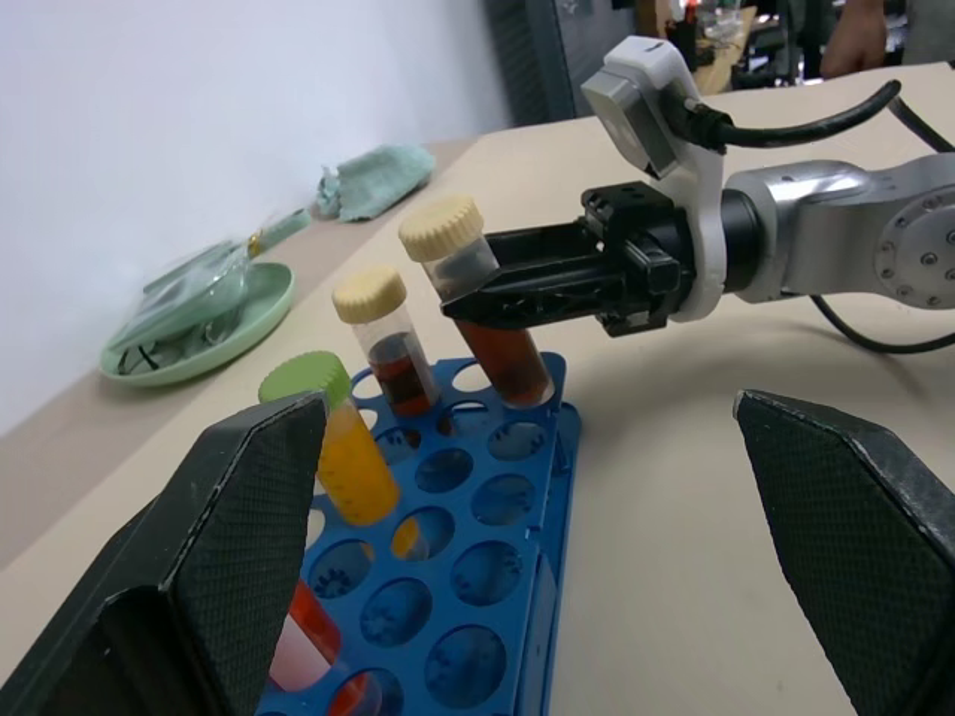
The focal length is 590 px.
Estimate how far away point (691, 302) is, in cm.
25.5
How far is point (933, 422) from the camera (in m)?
0.256
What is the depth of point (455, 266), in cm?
23.1
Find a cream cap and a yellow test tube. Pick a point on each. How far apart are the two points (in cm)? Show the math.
Cream cap: pixel (442, 227), depth ≈ 22.2 cm
Yellow test tube: pixel (352, 473), depth ≈ 23.7 cm
Offset in the image plane ≈ 10.3 cm
Depth offset = 23.7 - 22.2 = 1.5 cm
Distance = √(offset in the image plane² + depth offset²) = √(10.3² + 1.5²) = 10.4 cm
